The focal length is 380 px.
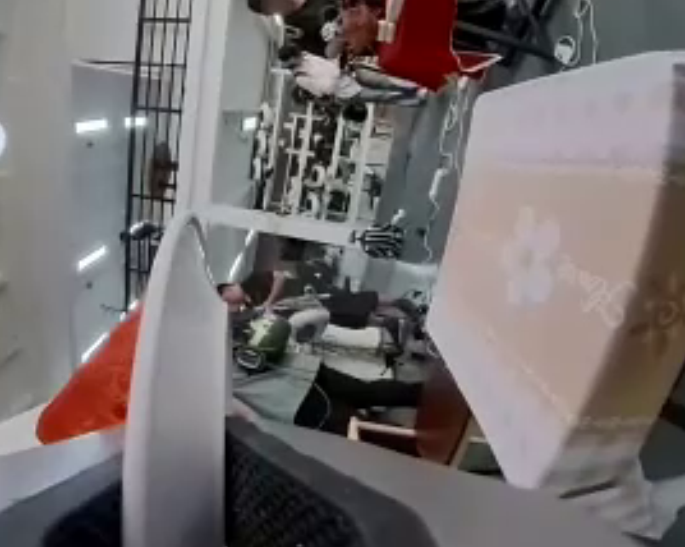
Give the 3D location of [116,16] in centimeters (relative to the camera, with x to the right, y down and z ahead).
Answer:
(-279.4, -344.3, 384.8)

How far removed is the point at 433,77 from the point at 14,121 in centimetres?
566.3

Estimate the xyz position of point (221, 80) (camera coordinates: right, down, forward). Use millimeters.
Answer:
(-1333, -2291, 4077)

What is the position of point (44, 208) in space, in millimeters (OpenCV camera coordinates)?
(-4396, -927, 4596)

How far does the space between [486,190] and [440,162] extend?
2.262 meters

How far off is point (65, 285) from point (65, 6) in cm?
427.3

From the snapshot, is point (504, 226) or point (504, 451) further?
point (504, 226)

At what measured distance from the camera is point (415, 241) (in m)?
3.344

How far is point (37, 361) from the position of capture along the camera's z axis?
5.517 metres

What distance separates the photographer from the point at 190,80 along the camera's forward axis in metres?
3.991

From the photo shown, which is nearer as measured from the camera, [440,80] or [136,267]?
[440,80]

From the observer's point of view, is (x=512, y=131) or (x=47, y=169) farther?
(x=47, y=169)

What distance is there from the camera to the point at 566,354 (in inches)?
21.43

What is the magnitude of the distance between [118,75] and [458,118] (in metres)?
6.121

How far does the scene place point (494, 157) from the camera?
0.835 metres

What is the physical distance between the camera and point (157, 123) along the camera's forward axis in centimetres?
460.1

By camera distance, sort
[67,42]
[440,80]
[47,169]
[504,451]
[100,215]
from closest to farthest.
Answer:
1. [504,451]
2. [440,80]
3. [67,42]
4. [47,169]
5. [100,215]

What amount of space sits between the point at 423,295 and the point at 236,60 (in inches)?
151.84

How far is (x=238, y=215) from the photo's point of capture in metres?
4.723

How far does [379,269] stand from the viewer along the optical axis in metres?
4.408

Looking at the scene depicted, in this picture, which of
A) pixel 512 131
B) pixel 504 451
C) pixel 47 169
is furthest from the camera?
pixel 47 169

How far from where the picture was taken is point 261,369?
193.3 centimetres

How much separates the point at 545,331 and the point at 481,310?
0.740 feet
